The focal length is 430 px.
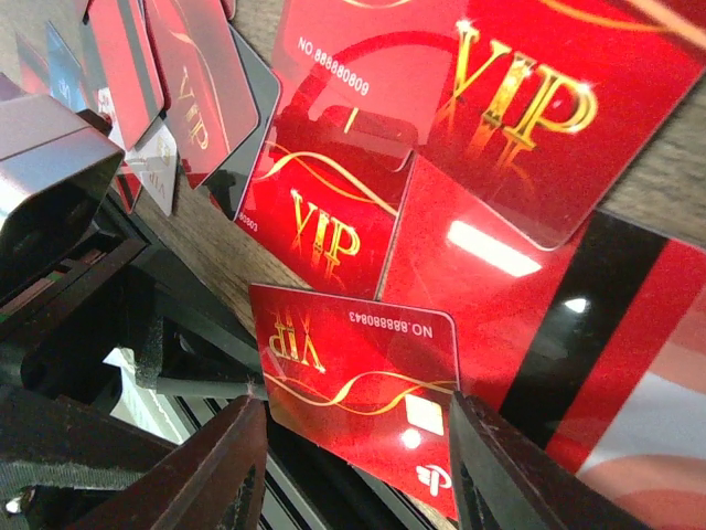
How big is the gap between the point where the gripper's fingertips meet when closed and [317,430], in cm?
5.5

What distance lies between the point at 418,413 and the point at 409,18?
8.8 cm

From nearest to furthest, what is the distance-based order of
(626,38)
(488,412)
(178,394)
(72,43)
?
(626,38)
(488,412)
(178,394)
(72,43)

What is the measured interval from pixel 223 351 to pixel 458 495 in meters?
0.116

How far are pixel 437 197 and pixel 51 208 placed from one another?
0.097 m

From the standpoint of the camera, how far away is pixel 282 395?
15.6 cm

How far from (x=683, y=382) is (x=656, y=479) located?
0.061ft

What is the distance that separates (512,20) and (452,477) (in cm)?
9.1

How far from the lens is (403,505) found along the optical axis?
13.5cm

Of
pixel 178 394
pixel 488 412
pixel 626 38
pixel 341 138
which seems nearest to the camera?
pixel 626 38

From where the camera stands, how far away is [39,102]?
0.105 meters

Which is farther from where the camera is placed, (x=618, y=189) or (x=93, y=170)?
(x=93, y=170)

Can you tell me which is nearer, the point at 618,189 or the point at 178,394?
the point at 618,189

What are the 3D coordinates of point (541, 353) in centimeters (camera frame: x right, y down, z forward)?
(3.6, 1.7, 8.0)

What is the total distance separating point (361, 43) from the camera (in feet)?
0.305

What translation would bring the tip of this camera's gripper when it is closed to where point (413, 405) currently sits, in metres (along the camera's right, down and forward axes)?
(0.014, 0.001, 0.013)

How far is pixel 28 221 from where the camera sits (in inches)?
4.07

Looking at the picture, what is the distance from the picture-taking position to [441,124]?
0.083 meters

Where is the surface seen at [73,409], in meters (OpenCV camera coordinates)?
(-0.074, 0.038, 0.113)

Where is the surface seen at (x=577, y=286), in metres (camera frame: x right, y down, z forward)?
(0.039, 0.004, 0.073)

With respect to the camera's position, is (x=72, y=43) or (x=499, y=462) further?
(x=72, y=43)

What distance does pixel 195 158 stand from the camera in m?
0.158

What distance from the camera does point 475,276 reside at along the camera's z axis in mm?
87

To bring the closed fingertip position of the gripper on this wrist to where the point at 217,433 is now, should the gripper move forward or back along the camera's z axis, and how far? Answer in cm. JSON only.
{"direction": "back", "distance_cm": 2.2}

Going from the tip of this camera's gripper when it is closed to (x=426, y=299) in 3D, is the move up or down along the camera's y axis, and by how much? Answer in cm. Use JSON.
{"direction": "up", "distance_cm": 2.7}

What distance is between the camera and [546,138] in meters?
0.070
